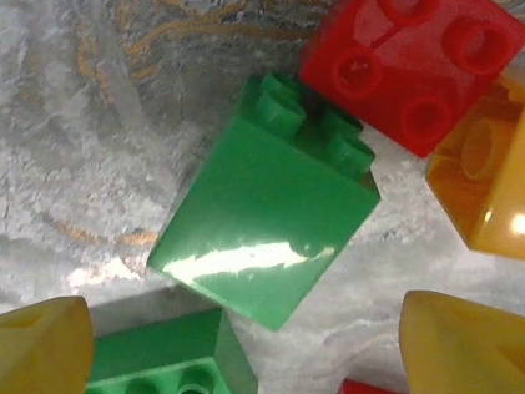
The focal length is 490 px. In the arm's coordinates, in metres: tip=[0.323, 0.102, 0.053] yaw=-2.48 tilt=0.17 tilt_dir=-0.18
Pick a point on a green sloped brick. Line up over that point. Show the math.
Green sloped brick: pixel (264, 210)
Spot straight below the gripper: (249, 298)
Offset right in the image ≈ 0.003 m
Offset up in the image ≈ 0.020 m
Image right, in the arm's axes = (cos(yaw), sin(yaw)) = (cos(-2.48), sin(-2.48)) = (-0.789, -0.614)
Image up, in the arm's axes = (-sin(yaw), cos(yaw)) = (0.614, -0.789)
Move = offset right · image right + offset up · image up = 0.003 · (-0.789, -0.614) + 0.020 · (0.614, -0.789) = (0.010, -0.018) m
Goal = tip + move = (0.323, 0.102) + (0.010, -0.018) = (0.333, 0.084) m
Length of the move = √(0.010² + (-0.018)²) = 0.021 m
Lined up before moving (within 0.02 m)? 0.021 ≥ 0.02, so no
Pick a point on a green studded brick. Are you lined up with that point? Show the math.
Green studded brick: pixel (167, 383)
Spot straight below the gripper: (249, 298)
Offset right in the image ≈ -0.024 m
Offset up in the image ≈ -0.039 m
Image right, in the arm's axes = (cos(yaw), sin(yaw)) = (cos(-2.48), sin(-2.48)) = (-0.789, -0.614)
Image up, in the arm's axes = (-sin(yaw), cos(yaw)) = (0.614, -0.789)
Move = offset right · image right + offset up · image up = -0.024 · (-0.789, -0.614) + (-0.039) · (0.614, -0.789) = (-0.005, 0.046) m
Goal = tip + move = (0.323, 0.102) + (-0.005, 0.046) = (0.318, 0.148) m
Length of the move = √((-0.005)² + 0.046²) = 0.046 m
Lined up (within 0.02 m)? 0.046 ≥ 0.02, so no
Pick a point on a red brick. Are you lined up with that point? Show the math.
Red brick: pixel (413, 46)
Spot straight below the gripper: (249, 298)
Offset right in the image ≈ 0.030 m
Offset up in the image ≈ 0.050 m
Image right, in the arm's axes = (cos(yaw), sin(yaw)) = (cos(-2.48), sin(-2.48)) = (-0.789, -0.614)
Image up, in the arm's axes = (-sin(yaw), cos(yaw)) = (0.614, -0.789)
Move = offset right · image right + offset up · image up = 0.030 · (-0.789, -0.614) + 0.050 · (0.614, -0.789) = (0.007, -0.058) m
Goal = tip + move = (0.323, 0.102) + (0.007, -0.058) = (0.330, 0.044) m
Length of the move = √(0.007² + (-0.058)²) = 0.058 m
Lined up (within 0.02 m)? 0.058 ≥ 0.02, so no
